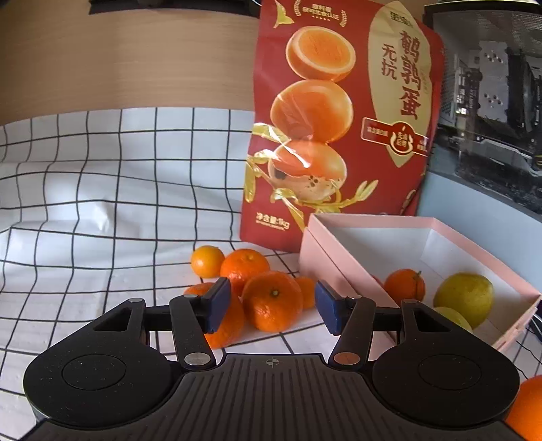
> When you look at this picture and think about how far things are from the camera, which would you say is nearer, the point at (257, 296) or the point at (411, 66)?
the point at (257, 296)
> Tell me the distance from the viewpoint to the point at (267, 374).
about 5.5 cm
> camera to the point at (372, 222) distance pls
about 26.9 cm
> I want to know how far the point at (289, 207) is from the camera.
about 28.7 cm
> how far is it the point at (289, 207) to the point at (64, 222)
about 25.7 cm
> Which is at a greater distance from the camera, the point at (64, 222) or the point at (271, 233)?
the point at (271, 233)
